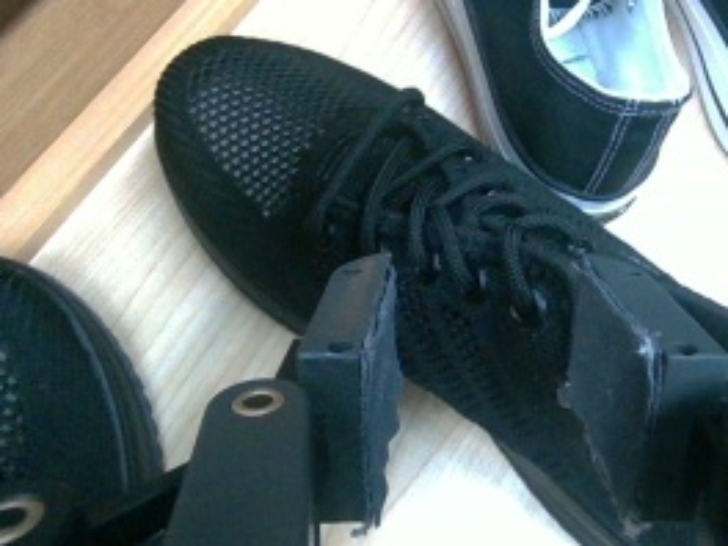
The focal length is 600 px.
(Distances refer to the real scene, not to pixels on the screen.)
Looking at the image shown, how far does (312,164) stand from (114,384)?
104 mm

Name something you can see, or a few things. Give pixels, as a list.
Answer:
- black mesh shoe (406,274)

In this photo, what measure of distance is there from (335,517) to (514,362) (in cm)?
7.7

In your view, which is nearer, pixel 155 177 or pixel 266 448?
pixel 266 448

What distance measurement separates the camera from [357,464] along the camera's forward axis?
0.264 feet

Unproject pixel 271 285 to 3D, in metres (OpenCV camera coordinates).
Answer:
(-0.031, 0.004, 0.214)

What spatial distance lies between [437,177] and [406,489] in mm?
120

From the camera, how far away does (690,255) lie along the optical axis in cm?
25.0

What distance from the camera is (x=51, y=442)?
18.5 cm

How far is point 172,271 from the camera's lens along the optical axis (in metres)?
0.25

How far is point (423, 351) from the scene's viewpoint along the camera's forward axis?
0.17 metres

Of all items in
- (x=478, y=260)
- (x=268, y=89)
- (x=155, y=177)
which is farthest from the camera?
(x=155, y=177)

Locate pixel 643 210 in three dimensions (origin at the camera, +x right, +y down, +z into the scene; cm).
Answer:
(12.6, -2.8, 25.7)

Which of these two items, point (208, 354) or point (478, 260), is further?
point (208, 354)

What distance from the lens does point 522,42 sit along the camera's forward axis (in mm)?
226

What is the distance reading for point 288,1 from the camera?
0.29 metres

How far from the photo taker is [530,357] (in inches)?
5.59

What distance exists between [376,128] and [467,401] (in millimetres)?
87
